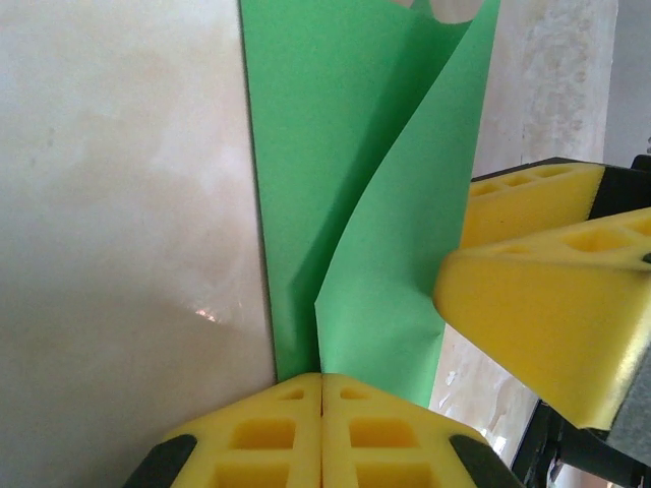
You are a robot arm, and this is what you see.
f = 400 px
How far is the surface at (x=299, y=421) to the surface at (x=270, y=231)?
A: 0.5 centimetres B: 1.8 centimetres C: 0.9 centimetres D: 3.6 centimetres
D
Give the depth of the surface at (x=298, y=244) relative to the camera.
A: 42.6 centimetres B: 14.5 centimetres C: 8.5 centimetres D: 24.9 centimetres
C
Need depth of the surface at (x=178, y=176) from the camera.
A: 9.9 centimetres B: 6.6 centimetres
B
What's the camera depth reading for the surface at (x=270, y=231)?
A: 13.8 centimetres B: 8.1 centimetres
B
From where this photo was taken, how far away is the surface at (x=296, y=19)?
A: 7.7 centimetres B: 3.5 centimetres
A
